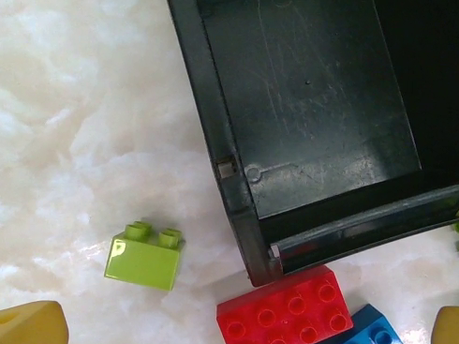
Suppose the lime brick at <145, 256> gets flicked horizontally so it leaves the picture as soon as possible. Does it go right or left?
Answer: Left.
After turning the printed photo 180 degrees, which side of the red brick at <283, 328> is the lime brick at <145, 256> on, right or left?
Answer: Right.
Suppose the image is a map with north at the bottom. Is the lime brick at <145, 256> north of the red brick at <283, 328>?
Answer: No.
